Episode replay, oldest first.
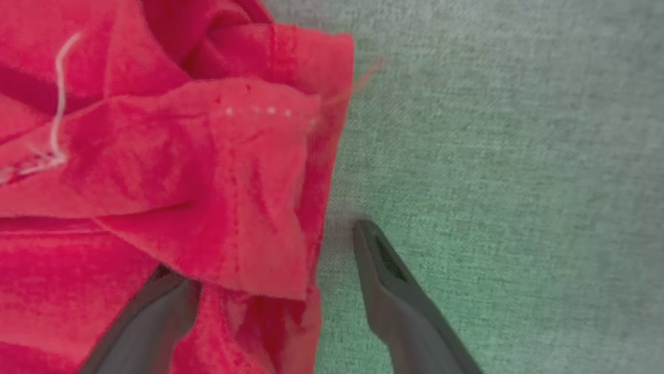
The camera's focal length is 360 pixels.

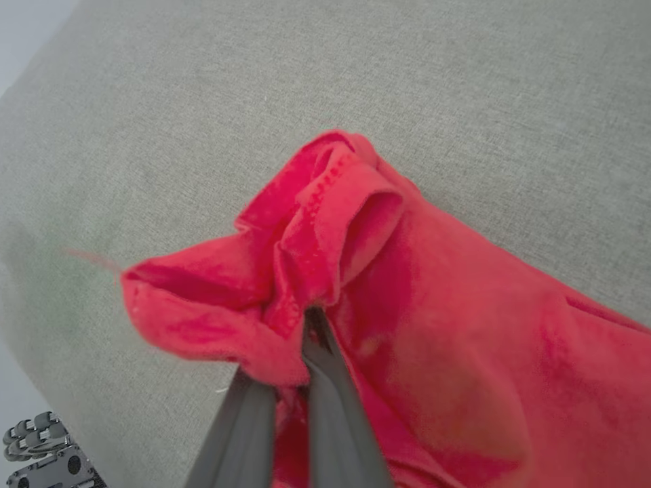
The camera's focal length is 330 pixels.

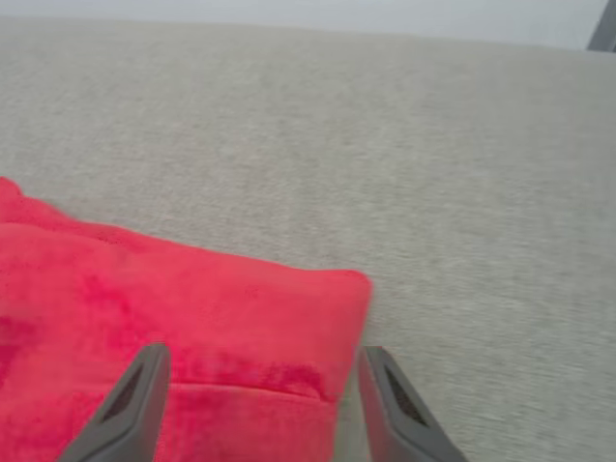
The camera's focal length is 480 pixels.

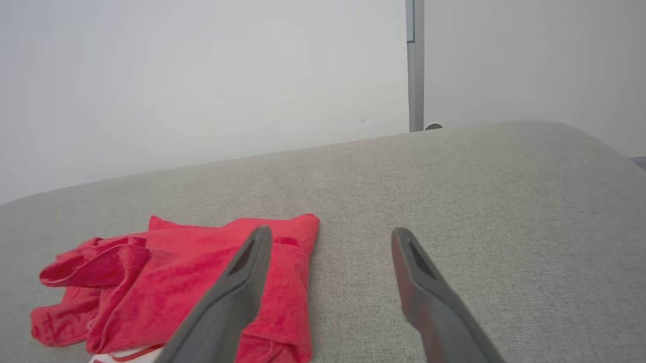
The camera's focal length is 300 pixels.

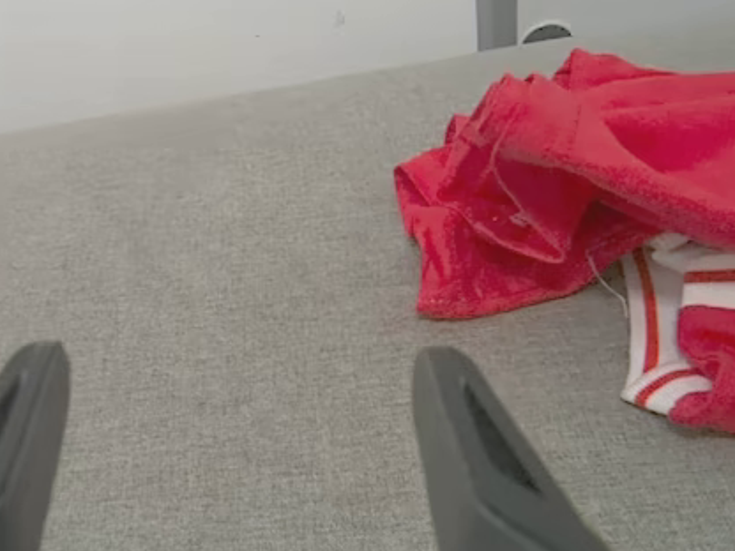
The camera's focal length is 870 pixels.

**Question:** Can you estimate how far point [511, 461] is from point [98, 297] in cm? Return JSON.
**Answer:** {"result_cm": 25.1}

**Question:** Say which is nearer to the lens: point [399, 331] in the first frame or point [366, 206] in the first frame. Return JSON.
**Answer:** {"result": "point [399, 331] in the first frame"}

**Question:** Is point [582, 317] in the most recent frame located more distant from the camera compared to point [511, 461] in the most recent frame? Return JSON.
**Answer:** {"result": true}

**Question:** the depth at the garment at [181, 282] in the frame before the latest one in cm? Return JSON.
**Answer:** {"result_cm": 19.6}

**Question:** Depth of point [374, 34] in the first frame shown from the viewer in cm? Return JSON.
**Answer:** {"result_cm": 9.0}

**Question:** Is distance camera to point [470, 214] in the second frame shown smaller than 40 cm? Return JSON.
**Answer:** {"result": true}

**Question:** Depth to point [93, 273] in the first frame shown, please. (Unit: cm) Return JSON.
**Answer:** {"result_cm": 9.1}

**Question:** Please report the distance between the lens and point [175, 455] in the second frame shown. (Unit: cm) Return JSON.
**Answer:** {"result_cm": 18.8}

